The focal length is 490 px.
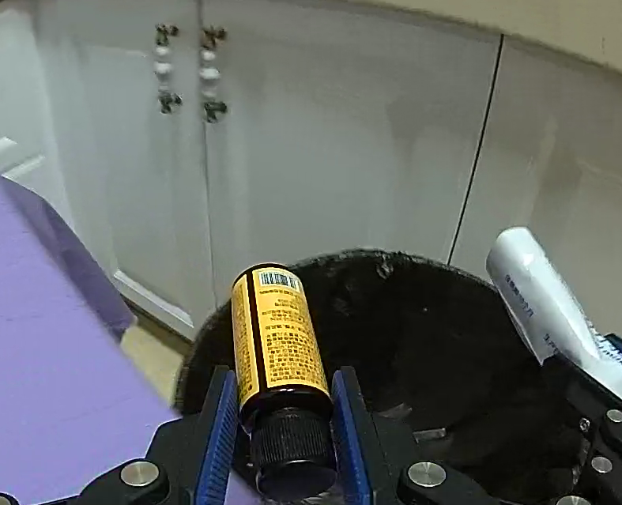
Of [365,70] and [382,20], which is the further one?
[365,70]

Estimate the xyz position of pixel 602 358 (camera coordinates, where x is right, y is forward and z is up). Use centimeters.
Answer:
(11.5, 16.3, -4.0)

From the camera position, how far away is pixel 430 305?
1.339ft

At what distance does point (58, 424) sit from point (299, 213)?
0.446 m

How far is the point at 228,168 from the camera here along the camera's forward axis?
62.4 centimetres

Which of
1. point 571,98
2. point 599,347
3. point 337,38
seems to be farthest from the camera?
point 337,38

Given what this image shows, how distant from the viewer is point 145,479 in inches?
2.86

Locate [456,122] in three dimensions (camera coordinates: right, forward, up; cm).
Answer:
(13.7, 43.4, 12.2)

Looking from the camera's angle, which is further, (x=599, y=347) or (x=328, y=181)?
(x=328, y=181)

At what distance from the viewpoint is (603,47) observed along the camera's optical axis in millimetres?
299

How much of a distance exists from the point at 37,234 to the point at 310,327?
0.828ft

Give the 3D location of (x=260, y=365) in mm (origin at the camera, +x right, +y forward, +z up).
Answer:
(-12, 118, -28)

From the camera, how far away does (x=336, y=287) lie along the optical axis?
40.5 centimetres

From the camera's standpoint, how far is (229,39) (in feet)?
1.696

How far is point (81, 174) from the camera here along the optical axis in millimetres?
840

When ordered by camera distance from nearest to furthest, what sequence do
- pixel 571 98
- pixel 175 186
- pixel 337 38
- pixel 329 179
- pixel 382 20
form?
1. pixel 571 98
2. pixel 382 20
3. pixel 337 38
4. pixel 329 179
5. pixel 175 186

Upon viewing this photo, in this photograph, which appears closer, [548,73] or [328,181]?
[548,73]

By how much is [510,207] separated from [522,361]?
0.160m

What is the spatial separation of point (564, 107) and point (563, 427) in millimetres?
260

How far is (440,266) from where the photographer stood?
392mm

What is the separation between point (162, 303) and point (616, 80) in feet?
2.701

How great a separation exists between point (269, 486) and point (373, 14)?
1.389 feet

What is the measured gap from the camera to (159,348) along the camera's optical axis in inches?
38.10
